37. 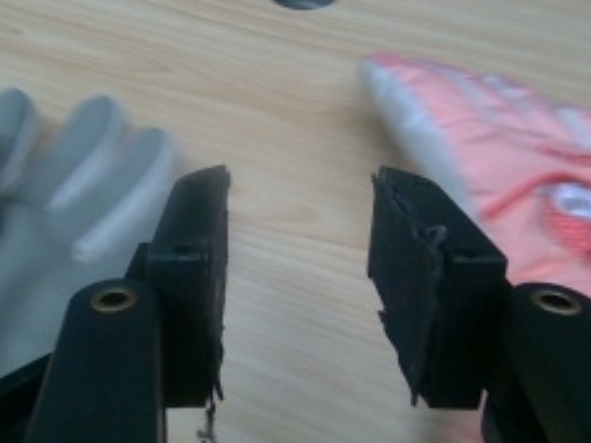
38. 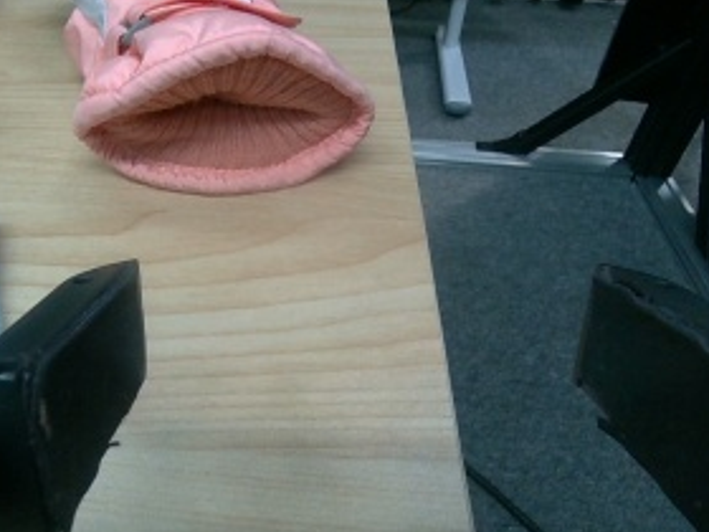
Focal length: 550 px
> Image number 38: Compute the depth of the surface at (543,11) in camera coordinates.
approximately 2072 mm
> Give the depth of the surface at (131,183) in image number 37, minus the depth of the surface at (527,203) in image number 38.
-1025 mm
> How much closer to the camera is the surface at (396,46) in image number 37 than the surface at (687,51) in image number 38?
832 mm
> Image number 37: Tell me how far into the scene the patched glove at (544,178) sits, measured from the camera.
approximately 199 mm
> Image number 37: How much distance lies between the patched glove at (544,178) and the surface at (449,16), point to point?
approximately 168 mm
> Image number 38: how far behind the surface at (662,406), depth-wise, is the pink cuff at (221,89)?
approximately 93 mm
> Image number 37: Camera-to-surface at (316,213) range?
approximately 241 mm
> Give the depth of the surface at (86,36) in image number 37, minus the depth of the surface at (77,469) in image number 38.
236 mm
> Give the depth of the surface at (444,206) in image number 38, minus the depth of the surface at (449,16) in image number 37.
878 mm
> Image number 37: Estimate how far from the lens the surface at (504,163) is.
approximately 198 mm
